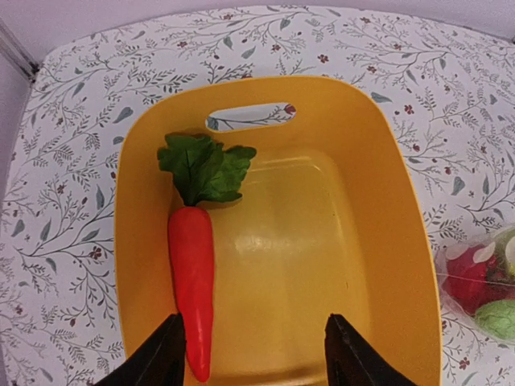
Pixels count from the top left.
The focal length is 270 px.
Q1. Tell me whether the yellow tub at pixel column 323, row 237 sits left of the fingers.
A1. no

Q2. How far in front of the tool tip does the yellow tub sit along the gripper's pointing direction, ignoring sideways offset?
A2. 16.8 cm forward.

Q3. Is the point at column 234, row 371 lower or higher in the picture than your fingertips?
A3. Lower.

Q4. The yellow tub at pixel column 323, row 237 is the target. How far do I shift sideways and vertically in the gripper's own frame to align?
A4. 7.0 cm right, 7.8 cm down.

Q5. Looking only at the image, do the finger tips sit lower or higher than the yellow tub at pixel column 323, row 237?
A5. Lower.

